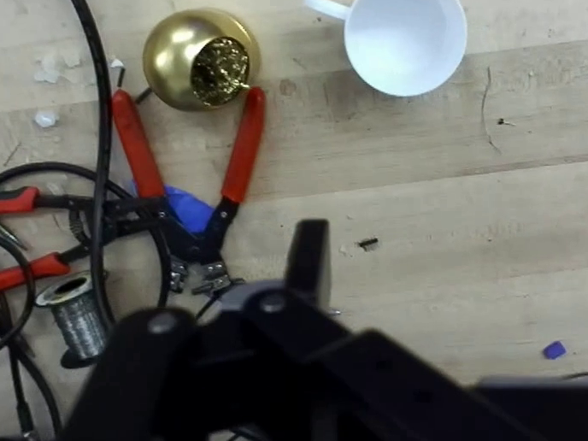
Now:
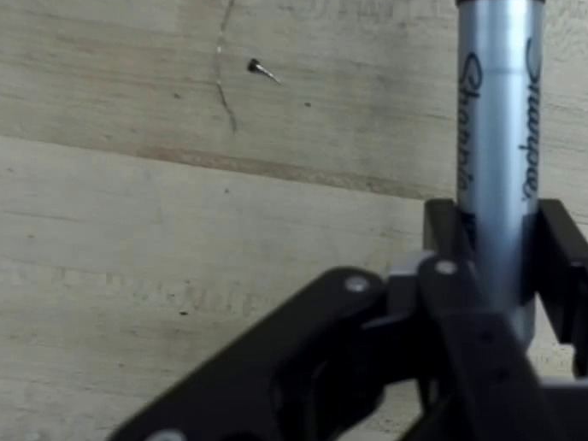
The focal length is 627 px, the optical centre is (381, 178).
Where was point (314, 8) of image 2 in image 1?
[524, 87]
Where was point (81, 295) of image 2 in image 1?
[441, 244]
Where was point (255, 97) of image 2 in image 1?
[505, 135]
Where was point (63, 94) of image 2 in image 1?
[414, 158]
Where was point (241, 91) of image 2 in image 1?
[497, 134]
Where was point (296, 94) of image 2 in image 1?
[523, 129]
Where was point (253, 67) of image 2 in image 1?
[501, 122]
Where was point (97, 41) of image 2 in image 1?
[424, 130]
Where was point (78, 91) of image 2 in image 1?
[420, 155]
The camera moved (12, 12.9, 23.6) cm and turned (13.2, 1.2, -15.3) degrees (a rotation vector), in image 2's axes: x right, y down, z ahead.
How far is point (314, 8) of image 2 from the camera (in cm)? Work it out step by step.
Match in image 1: (524, 87)
Lens distortion: small
Corrected for the turn = (524, 87) rotated by (-13.2, -1.2, 15.3) degrees = (510, 270)
Parallax in y = 270 - 8 = 262 px
Pixels from centre = 270 - 178 = 92 px
Depth = (focal length * move down - pixels from centre * move ahead) / parallax = (627 * 12.9 - 92 * 23.6) / 262 = (8088.3 - 2171.2) / 262 = 5917.1 / 262 = 22.6 cm
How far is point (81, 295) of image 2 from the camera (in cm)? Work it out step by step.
Match in image 1: (441, 244)
Lens distortion: small
Corrected for the turn = (441, 244) rotated by (-13.2, -1.2, 15.3) degrees = (390, 407)
Parallax in x = 390 - 81 = 309 px
Pixels from centre = 390 - 381 = 9 px
Depth = (focal length * move right - pixels from centre * move ahead) / parallax = (627 * 12 - 9 * 23.6) / 309 = (7524 - 212.4) / 309 = 7311.6 / 309 = 23.7 cm
